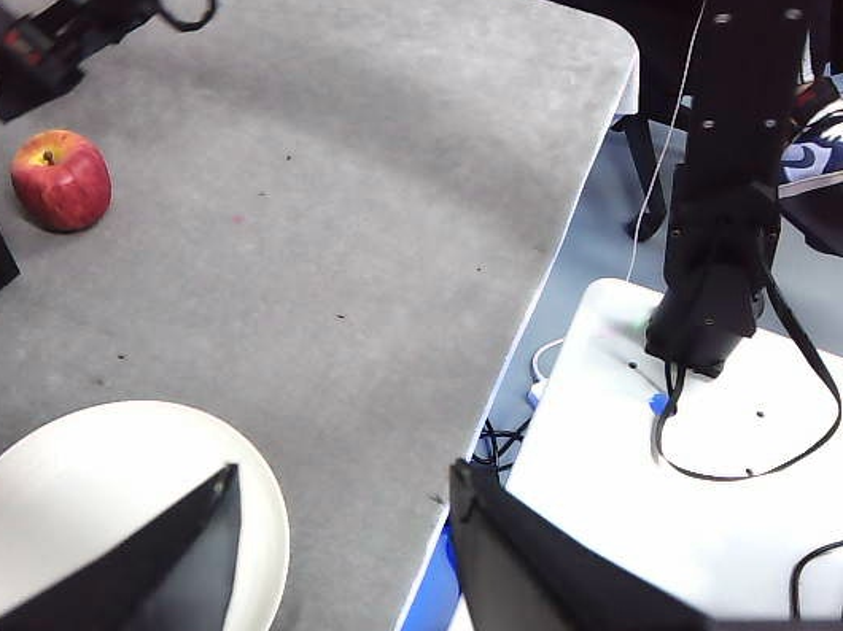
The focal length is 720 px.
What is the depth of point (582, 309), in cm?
59.2
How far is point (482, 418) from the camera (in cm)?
51.8
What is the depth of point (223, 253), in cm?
59.2
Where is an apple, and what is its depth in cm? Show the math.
Position in the image: (59, 170)
Edge pixels: (45, 131), (77, 229)
Span in pixels = √((77 - 45)² + (229 - 131)²) = 103 px
Actual span ≈ 7.8 cm
Depth = focal length × actual span / span in pixels = 720 × 7.8 / 103 = 54.5 cm
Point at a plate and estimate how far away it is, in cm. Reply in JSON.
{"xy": [81, 482], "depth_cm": 46.5}
